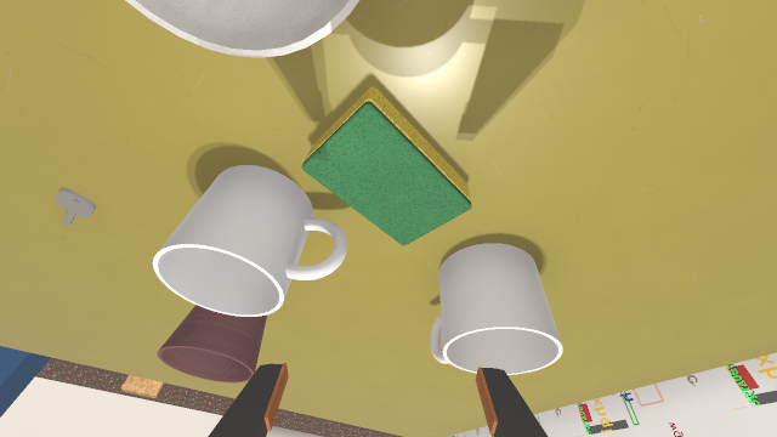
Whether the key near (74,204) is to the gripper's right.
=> no
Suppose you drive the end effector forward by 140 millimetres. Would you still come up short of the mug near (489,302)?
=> no
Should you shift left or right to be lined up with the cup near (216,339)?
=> left
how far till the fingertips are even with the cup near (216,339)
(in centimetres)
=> 11.6
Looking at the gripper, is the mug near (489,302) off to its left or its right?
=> right
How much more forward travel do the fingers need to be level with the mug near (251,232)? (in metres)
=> 0.085
